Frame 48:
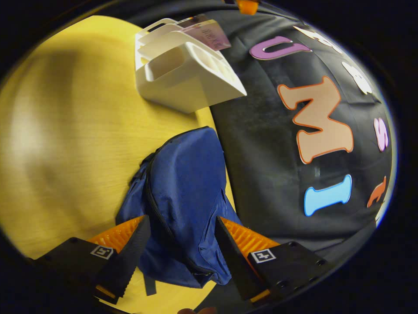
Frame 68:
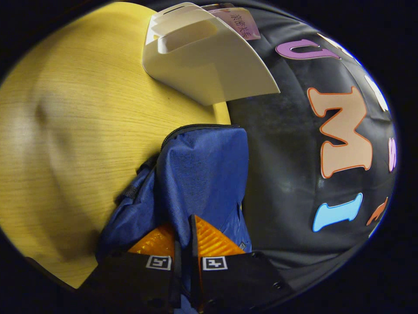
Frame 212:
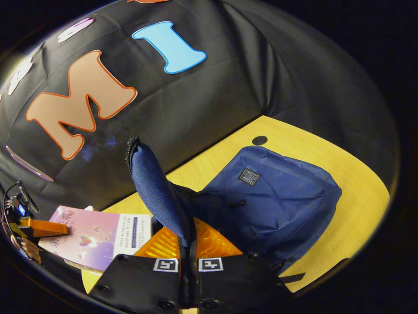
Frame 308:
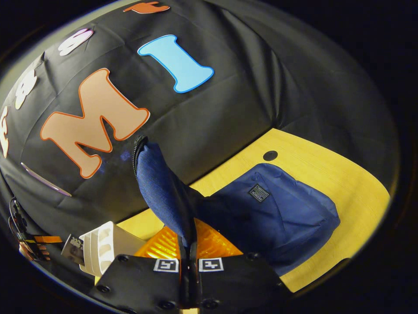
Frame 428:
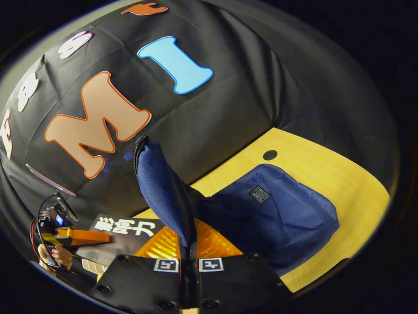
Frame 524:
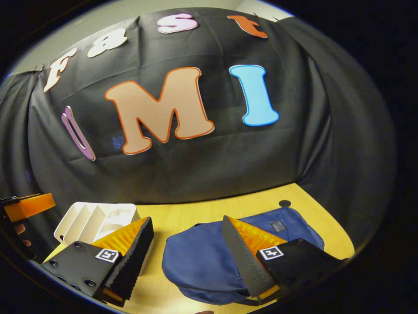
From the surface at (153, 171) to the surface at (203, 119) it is 11.2 inches.
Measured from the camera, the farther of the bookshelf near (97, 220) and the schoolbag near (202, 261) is the bookshelf.
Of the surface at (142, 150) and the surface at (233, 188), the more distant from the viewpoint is the surface at (233, 188).
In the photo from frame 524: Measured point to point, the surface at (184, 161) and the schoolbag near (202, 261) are 14.5 inches apart.
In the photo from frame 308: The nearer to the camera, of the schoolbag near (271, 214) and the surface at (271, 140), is the schoolbag near (271, 214).
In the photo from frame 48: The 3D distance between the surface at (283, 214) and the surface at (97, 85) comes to 30.1 inches.
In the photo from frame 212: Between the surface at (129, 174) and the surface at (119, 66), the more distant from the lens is the surface at (129, 174).
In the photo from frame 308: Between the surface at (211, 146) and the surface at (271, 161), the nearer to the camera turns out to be the surface at (271, 161).
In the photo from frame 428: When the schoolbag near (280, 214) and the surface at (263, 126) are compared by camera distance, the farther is the surface at (263, 126).
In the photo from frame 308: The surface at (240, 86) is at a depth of 15.7 inches.
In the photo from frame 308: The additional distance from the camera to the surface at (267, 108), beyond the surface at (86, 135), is 5.7 inches.
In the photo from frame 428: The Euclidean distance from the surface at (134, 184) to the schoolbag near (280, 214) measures 18.9 inches.
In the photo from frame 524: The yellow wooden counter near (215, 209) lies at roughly 19.2 inches from the camera.
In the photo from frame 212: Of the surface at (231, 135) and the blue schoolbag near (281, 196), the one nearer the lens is the blue schoolbag near (281, 196).
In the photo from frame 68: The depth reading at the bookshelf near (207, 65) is 5.3 inches.
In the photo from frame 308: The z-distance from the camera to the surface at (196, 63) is 13.4 inches.
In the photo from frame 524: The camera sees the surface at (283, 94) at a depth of 17.3 inches.
